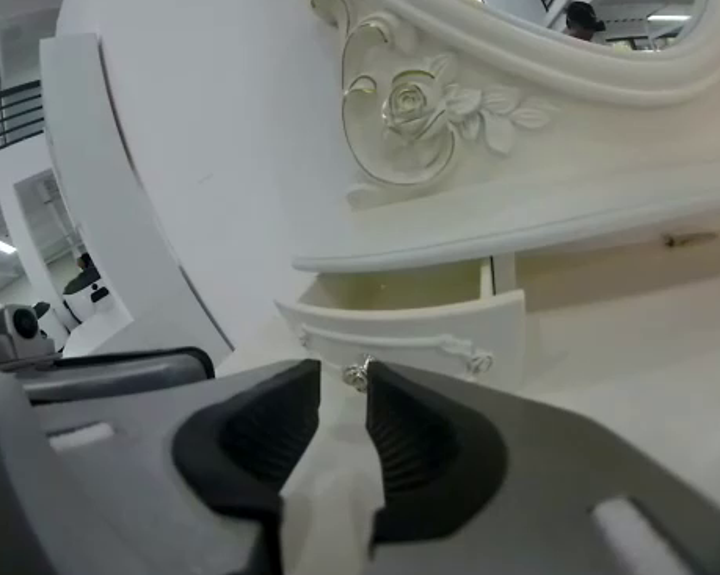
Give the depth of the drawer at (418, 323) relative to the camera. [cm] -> Approximately 12.5 cm
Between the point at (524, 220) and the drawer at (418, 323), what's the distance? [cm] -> Approximately 8.4 cm
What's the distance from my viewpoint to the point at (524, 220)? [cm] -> Approximately 11.7 cm
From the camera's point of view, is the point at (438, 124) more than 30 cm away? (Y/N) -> N
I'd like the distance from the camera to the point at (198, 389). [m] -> Approximately 0.064 m
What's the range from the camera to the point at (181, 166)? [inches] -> Approximately 17.6 in
